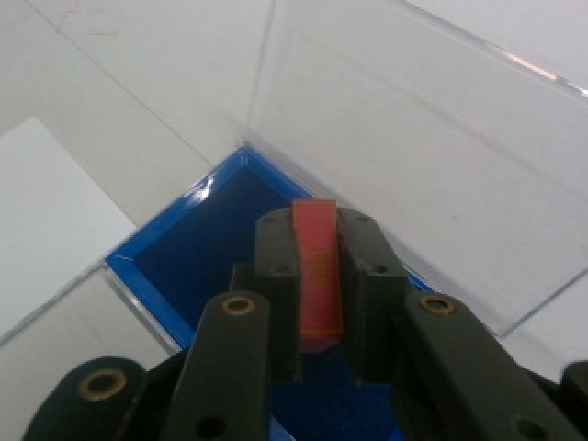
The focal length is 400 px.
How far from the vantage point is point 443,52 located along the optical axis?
240 millimetres

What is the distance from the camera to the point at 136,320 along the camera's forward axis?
0.17 m

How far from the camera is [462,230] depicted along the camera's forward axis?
0.19 metres

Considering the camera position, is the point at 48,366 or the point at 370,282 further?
the point at 48,366

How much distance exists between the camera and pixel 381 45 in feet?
0.80

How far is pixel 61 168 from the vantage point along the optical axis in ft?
0.67

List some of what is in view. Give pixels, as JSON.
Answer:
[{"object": "clear lid", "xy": [440, 146]}]

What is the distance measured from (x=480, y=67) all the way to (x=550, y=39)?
67 mm

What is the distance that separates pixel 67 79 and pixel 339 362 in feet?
0.74

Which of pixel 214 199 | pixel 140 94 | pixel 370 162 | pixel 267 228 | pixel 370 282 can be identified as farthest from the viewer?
pixel 140 94

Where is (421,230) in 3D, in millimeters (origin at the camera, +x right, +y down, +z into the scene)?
(59, 5, 186)

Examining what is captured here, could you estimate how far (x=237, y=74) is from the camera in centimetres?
23.6

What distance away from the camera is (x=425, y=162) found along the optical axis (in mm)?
205

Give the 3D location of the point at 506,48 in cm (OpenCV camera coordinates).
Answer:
(13.2, -10.7, 25.4)

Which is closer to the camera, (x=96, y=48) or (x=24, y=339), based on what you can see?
(x=24, y=339)

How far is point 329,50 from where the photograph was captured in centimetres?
24.5

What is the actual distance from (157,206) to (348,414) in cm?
12.5
